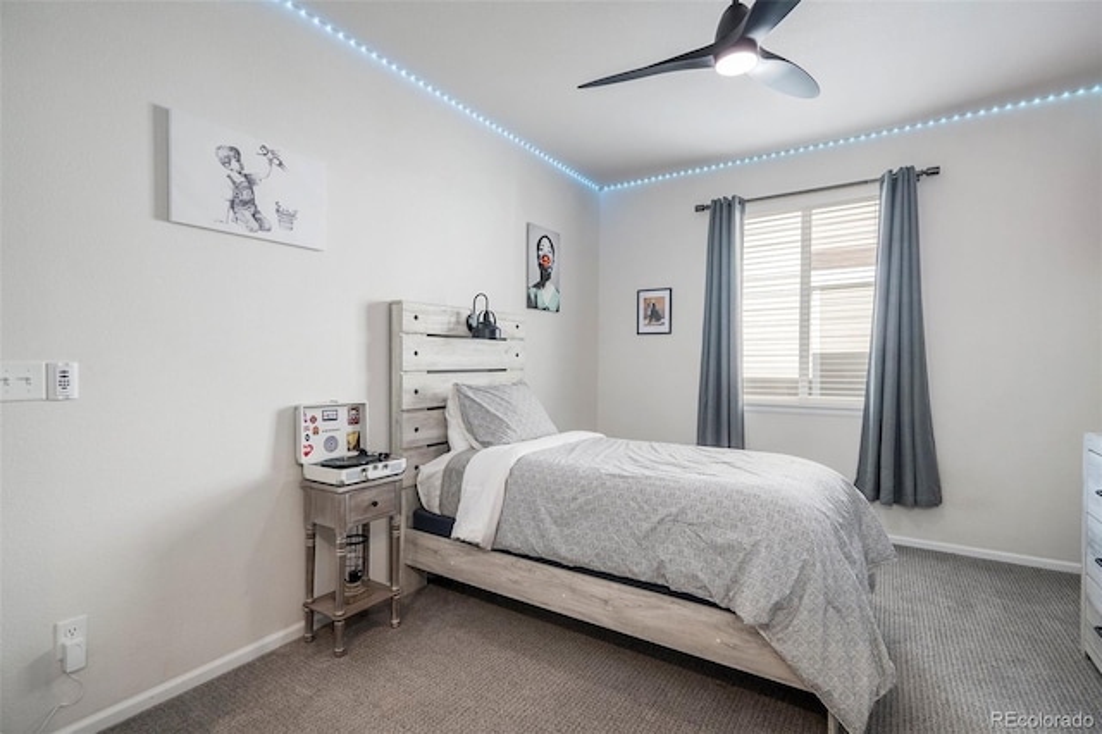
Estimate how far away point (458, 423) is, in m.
2.872
